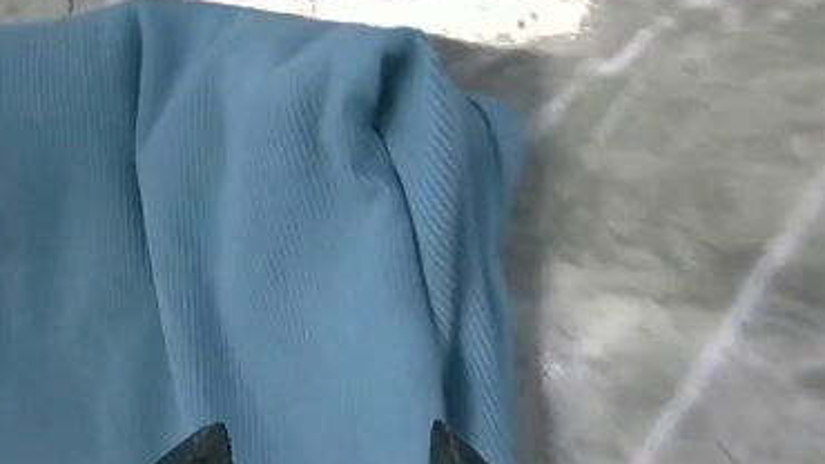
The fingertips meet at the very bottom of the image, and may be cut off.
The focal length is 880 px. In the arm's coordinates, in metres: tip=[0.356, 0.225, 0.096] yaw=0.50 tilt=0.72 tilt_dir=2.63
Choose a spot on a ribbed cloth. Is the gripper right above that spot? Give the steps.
Ribbed cloth: at (168, 219)
Going straight down, the gripper lands at: (455, 349)
Error right in the picture ~ -0.075 m
Error up in the picture ~ 0.027 m
Picture right, in the arm's axes = (cos(yaw), sin(yaw)) = (cos(0.50), sin(0.50)) = (0.878, 0.479)
Picture up, in the arm's axes = (-sin(yaw), cos(yaw)) = (-0.479, 0.878)
Move = error right * picture right + error up * picture up = -0.075 * (0.878, 0.479) + 0.027 * (-0.479, 0.878) = (-0.079, -0.012) m
New position = tip + move = (0.356, 0.225) + (-0.079, -0.012) = (0.277, 0.213) m
Distance to move = sqrt((-0.079)**2 + (-0.012)**2) = 0.080 m
Lined up (within 0.02 m)? 0.080 >= 0.02, so no
